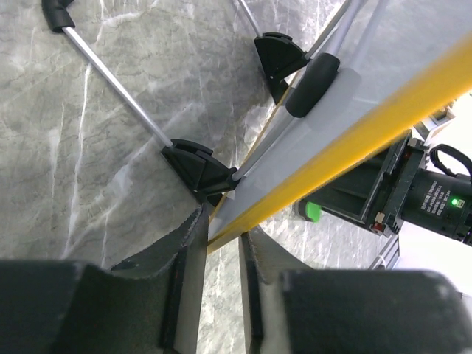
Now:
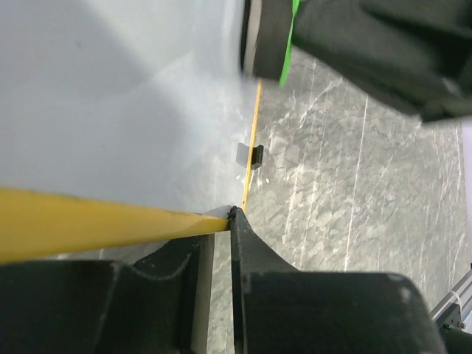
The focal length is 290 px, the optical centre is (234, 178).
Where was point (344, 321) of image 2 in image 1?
on the gripper
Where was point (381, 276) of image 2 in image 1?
on the gripper
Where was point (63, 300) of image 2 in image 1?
on the gripper
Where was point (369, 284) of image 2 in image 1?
on the gripper
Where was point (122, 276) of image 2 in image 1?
on the gripper
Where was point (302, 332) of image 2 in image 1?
on the gripper
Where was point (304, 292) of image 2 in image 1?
on the gripper
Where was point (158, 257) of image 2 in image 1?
on the gripper
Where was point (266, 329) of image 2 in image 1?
on the gripper
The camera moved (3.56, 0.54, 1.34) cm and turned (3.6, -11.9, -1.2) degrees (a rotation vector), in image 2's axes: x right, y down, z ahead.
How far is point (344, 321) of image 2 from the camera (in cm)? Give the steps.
Match in image 1: it moves with the camera, so can't triangulate
Depth by eye ~ 3.1 cm
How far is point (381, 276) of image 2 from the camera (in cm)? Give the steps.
Match in image 1: it moves with the camera, so can't triangulate
Depth by eye ~ 3.5 cm
